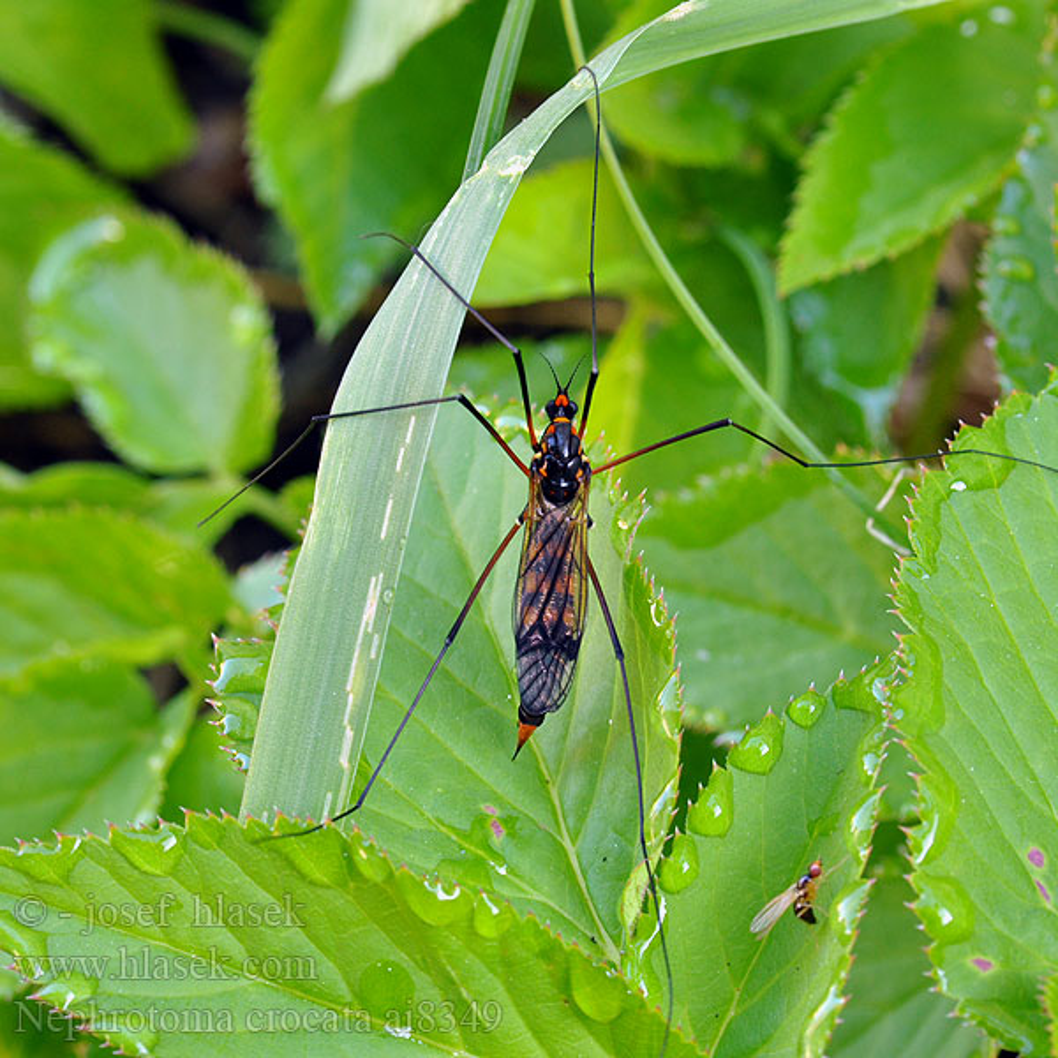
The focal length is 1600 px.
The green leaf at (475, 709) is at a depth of 11.3 cm.
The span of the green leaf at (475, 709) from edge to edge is 3.0 cm.
